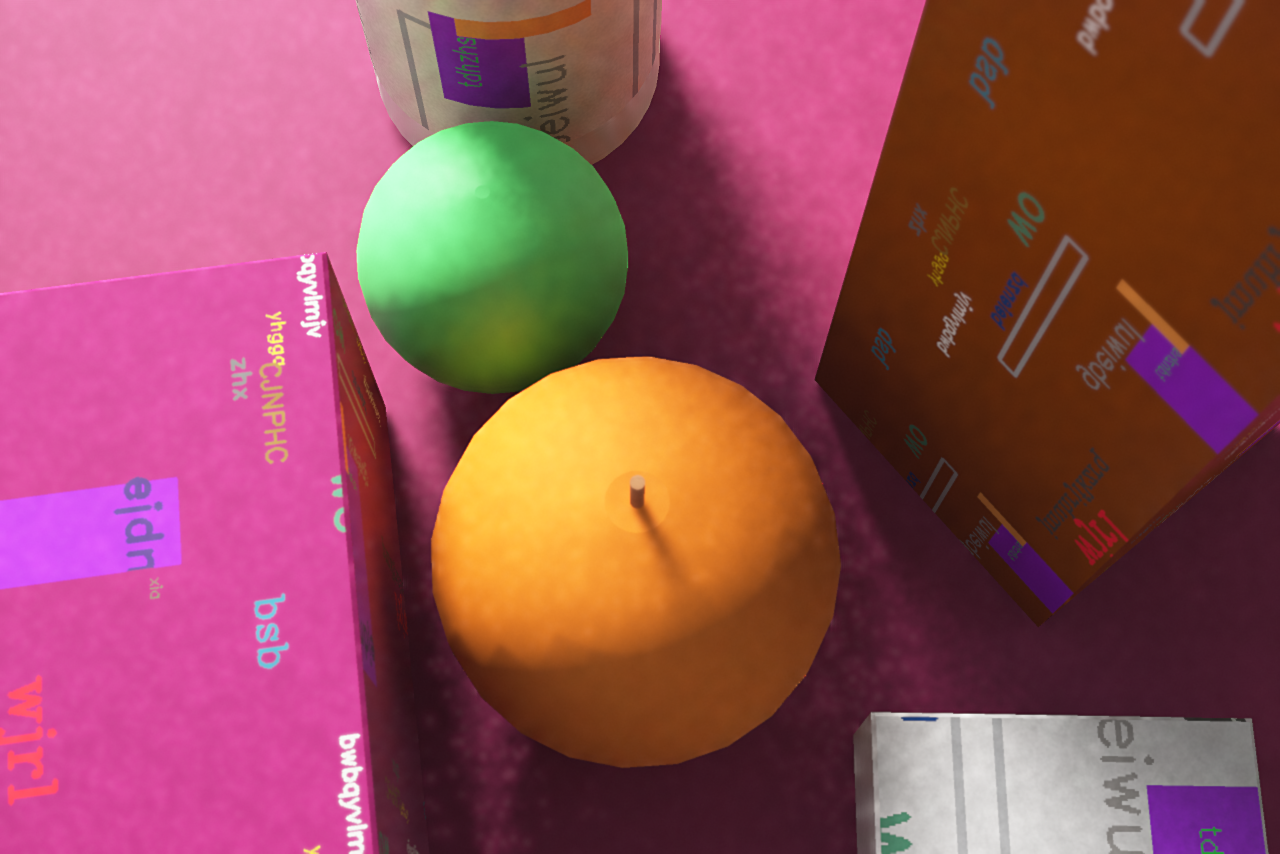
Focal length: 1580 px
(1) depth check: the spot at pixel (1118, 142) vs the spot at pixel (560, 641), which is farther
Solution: the spot at pixel (560, 641)
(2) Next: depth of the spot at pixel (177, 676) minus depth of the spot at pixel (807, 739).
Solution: -73mm
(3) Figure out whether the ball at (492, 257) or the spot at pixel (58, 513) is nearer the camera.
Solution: the spot at pixel (58, 513)
